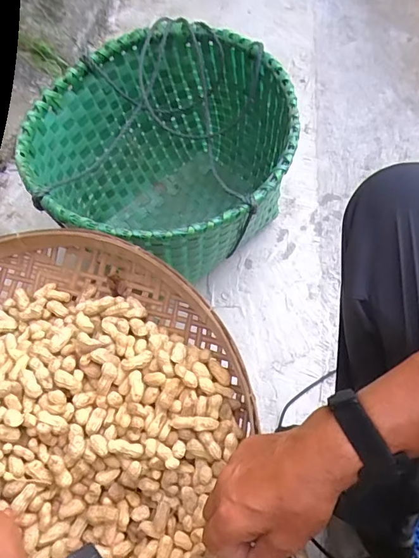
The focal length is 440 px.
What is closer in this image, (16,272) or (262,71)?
(16,272)

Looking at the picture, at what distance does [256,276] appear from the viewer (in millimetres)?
899

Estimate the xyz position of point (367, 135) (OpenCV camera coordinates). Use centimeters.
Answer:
(38.5, -35.0, 107.3)

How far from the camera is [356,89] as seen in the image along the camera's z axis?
1123 millimetres

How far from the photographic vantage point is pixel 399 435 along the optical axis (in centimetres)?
29.6

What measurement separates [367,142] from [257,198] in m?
0.580

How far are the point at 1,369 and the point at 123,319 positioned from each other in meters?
0.147

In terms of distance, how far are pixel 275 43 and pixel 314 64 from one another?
0.399 feet

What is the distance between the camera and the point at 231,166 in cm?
101.7

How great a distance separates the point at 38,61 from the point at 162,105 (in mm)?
436

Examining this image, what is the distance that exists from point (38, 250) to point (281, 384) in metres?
0.474

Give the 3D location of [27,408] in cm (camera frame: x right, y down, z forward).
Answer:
(-19.1, 13.6, 46.1)

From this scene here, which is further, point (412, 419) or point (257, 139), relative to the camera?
point (257, 139)

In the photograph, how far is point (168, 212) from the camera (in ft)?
3.257

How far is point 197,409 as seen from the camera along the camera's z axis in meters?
0.477

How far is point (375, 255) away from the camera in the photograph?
0.378 m

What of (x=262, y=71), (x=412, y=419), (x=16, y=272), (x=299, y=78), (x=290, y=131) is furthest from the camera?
(x=299, y=78)

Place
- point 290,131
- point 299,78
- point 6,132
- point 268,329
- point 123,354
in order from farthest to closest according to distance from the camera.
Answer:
1. point 299,78
2. point 6,132
3. point 268,329
4. point 290,131
5. point 123,354

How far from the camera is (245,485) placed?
0.333 meters

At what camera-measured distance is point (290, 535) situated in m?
0.319

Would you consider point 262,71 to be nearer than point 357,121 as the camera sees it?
Yes

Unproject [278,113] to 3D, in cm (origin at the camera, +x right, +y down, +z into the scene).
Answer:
(12.1, -29.1, 77.4)

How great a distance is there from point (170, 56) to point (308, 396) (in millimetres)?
675
